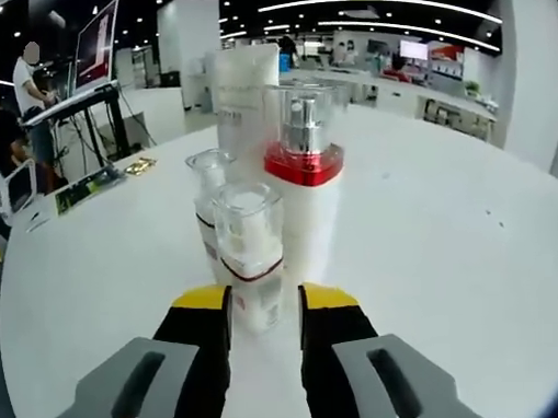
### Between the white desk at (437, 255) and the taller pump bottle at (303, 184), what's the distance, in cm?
about 22.1 centimetres

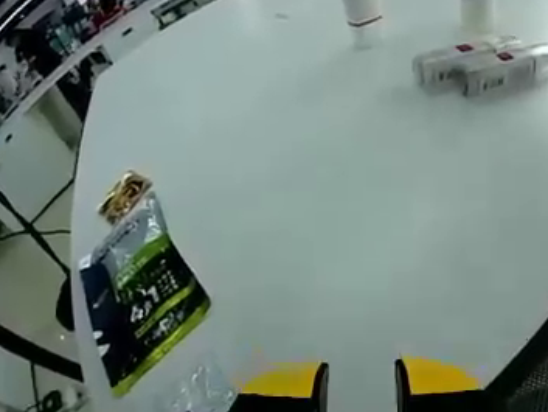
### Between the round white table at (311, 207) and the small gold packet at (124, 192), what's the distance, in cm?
about 23.2 centimetres

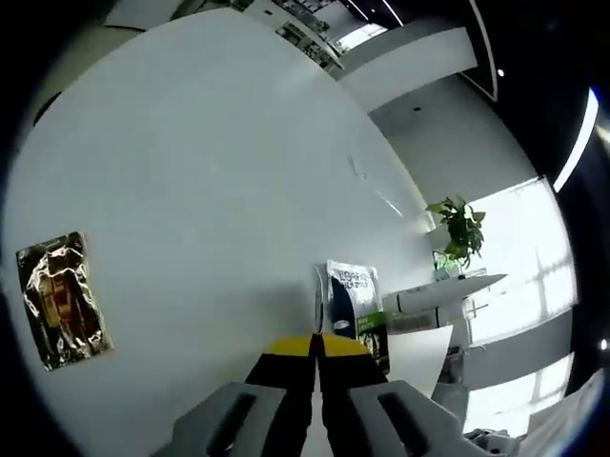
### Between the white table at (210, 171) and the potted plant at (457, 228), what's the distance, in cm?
about 110.5 centimetres

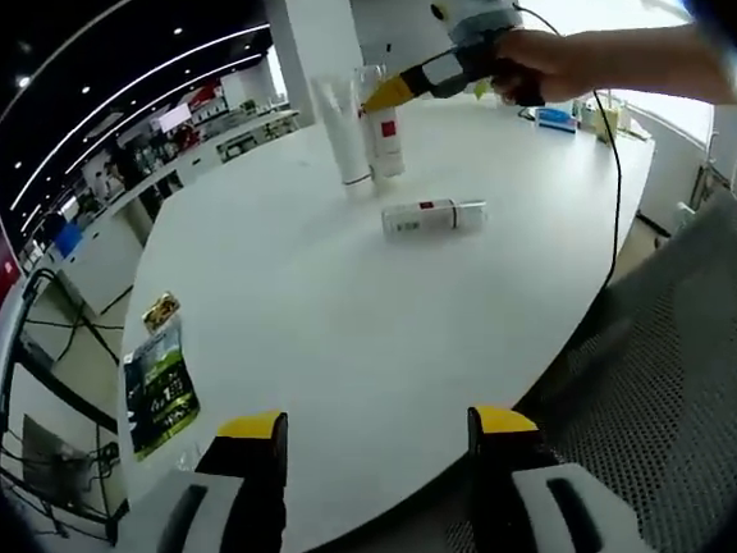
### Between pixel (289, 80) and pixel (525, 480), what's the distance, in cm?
about 322.3 centimetres

